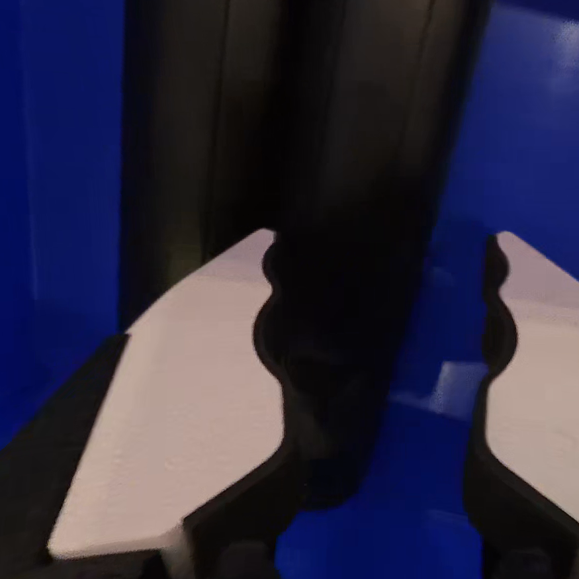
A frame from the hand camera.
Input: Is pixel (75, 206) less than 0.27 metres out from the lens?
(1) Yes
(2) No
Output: 1
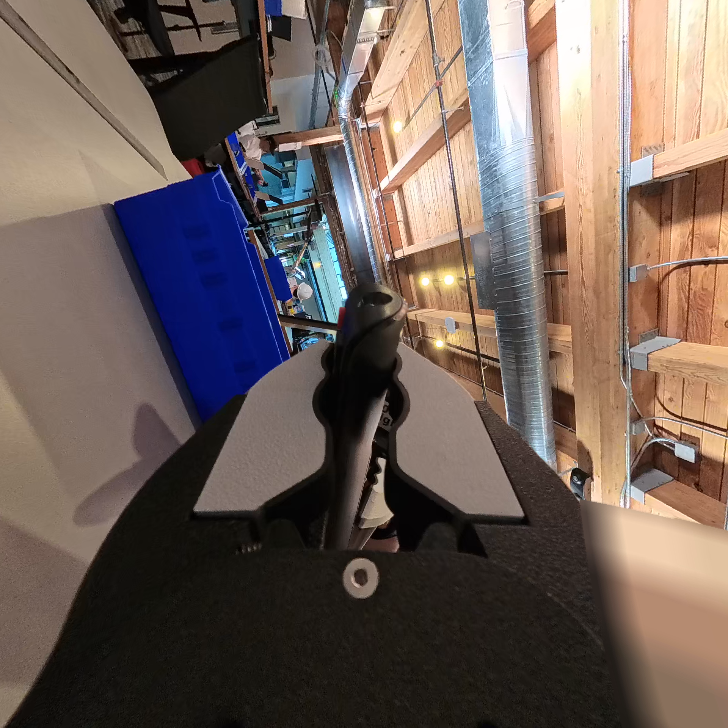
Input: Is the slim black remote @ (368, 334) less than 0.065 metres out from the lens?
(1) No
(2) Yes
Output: 1
